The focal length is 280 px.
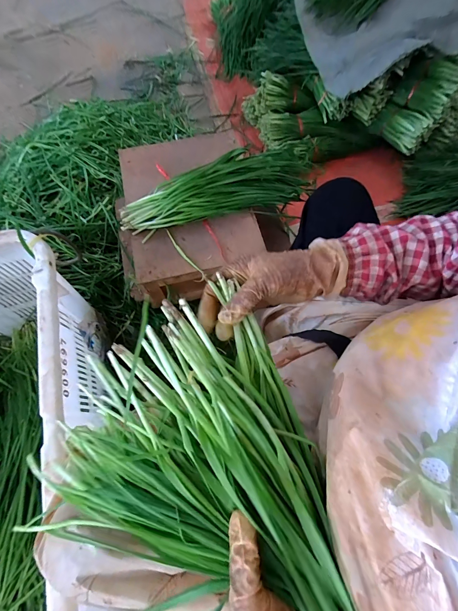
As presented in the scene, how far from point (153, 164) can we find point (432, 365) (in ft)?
2.09

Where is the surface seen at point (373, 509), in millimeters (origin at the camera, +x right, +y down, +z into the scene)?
(91, 128, 174)

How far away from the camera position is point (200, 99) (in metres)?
1.09

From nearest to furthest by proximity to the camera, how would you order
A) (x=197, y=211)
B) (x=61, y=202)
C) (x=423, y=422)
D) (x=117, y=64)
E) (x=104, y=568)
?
(x=423, y=422), (x=104, y=568), (x=197, y=211), (x=61, y=202), (x=117, y=64)

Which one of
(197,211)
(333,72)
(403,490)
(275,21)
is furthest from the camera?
(275,21)

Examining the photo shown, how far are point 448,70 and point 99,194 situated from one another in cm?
103.9

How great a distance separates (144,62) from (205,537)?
5.271ft

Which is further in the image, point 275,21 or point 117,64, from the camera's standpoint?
point 117,64

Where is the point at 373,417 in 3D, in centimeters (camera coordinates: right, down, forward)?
(10.1, 7.8, 19.4)

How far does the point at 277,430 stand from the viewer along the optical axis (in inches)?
8.89

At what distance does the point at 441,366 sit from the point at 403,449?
0.199 ft

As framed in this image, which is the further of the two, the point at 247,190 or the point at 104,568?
the point at 247,190

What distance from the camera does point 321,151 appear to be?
920mm

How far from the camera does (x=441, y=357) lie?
192mm

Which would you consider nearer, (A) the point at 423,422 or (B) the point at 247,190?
(A) the point at 423,422

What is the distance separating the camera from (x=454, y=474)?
150mm

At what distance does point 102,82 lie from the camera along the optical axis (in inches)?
45.26

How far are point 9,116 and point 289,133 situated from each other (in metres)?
1.10

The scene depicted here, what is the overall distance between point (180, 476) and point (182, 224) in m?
0.46

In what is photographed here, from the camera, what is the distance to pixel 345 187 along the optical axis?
0.46 meters

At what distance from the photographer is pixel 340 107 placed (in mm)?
874

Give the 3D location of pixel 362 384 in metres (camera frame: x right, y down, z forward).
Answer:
(0.107, 0.063, 0.223)

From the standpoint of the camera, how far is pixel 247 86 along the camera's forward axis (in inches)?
41.18
